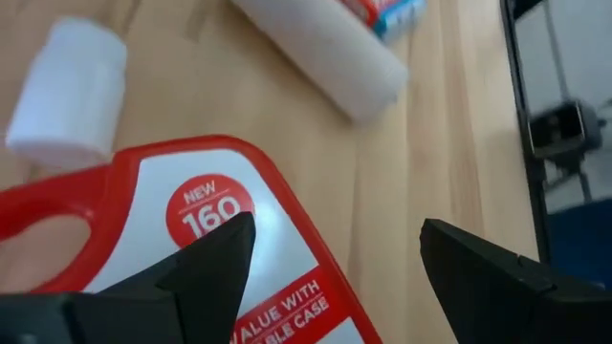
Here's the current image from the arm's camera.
Which way should a virtual pan shift the view, right or left, so that the printed label located at [211, 197] drifts toward the edge?
Right
If someone said the camera shows the printed label located at [211, 197] on the gripper's left, would you disagree or agree?
Agree
